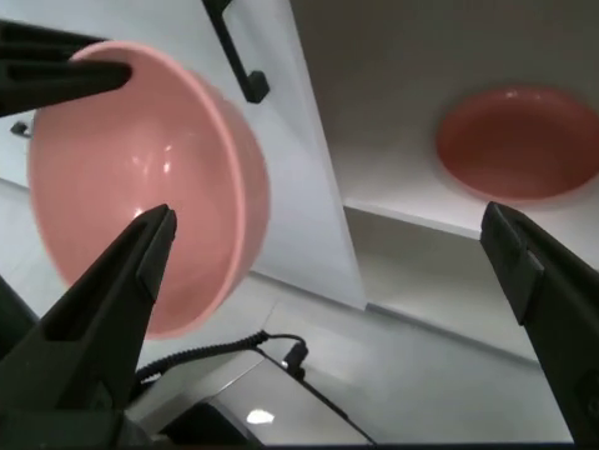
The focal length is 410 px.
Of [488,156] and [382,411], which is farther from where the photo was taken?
[382,411]

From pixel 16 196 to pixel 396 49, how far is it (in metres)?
1.337

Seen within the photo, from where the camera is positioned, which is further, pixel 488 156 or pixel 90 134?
pixel 488 156

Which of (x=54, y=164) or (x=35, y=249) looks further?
(x=35, y=249)

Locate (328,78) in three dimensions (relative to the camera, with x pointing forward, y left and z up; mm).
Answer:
(554, -40, 199)

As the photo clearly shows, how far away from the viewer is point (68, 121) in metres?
0.219

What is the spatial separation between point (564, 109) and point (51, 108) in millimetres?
483

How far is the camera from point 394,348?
73.4 centimetres

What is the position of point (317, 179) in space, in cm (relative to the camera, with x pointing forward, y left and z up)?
(41.8, -1.9, 4.6)

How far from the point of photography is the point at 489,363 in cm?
68.2

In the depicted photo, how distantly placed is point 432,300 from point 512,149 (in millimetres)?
295

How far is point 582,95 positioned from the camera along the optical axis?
0.445m

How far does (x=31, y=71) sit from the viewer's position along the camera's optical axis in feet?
0.600

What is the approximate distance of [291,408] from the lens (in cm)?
54.6

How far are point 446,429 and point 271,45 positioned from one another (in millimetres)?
634

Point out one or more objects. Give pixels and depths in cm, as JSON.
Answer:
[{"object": "red plate", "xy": [524, 141], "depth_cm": 43.8}]

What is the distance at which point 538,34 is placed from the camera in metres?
0.506

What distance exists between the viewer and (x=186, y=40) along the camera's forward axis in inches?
12.86
